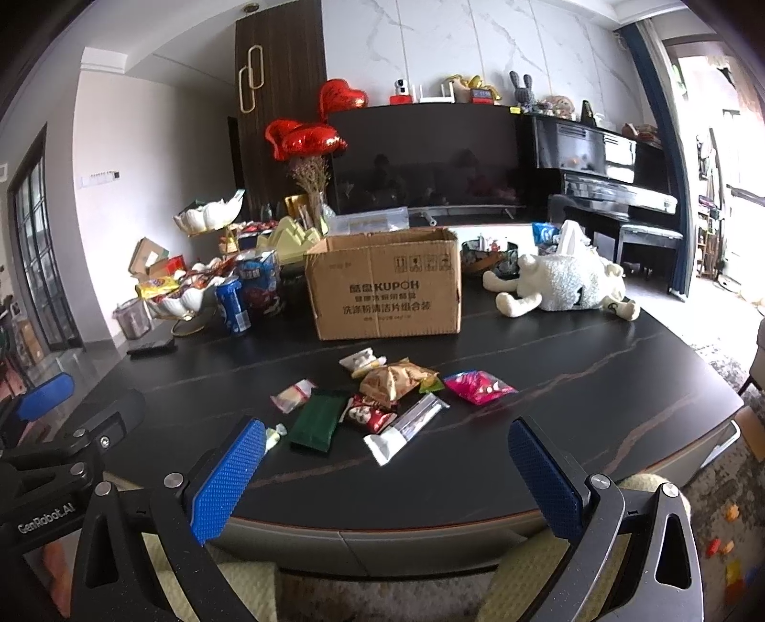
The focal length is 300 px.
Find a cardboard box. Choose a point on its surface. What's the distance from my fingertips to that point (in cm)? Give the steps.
Where the fingertips would meet: pixel (389, 410), depth ~ 12.9 cm
Cardboard box: pixel (394, 283), depth ~ 43.3 cm
Ahead = object depth - fingertip depth = 43.3 - 12.9 = 30.4 cm
Right of the fingertips ~ 1.0 cm
Down from the fingertips ~ -10.4 cm
Distance = sqrt(ahead**2 + right**2 + down**2) = sqrt(30.4**2 + 1.0**2 + (-10.4)**2) = 32.1 cm
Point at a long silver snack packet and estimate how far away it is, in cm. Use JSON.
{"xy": [383, 446], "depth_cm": 27.7}
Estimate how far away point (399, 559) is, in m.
0.23
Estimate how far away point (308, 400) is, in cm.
35.0
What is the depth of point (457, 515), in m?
0.21
